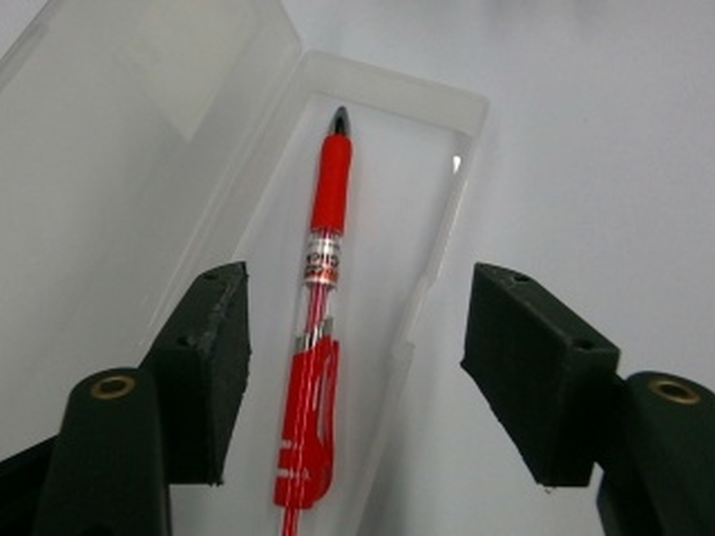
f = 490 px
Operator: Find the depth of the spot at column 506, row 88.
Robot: 8.1 inches
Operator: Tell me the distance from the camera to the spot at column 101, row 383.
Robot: 2.6 inches
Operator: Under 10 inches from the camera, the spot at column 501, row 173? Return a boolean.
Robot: true
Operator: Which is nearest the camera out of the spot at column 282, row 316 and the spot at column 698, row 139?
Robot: the spot at column 282, row 316
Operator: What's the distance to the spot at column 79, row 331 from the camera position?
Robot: 5.2 inches
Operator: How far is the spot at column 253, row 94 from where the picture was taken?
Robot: 6.9 inches
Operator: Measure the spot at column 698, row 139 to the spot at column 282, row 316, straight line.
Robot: 6.9 inches
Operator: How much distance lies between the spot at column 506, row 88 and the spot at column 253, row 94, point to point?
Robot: 4.1 inches
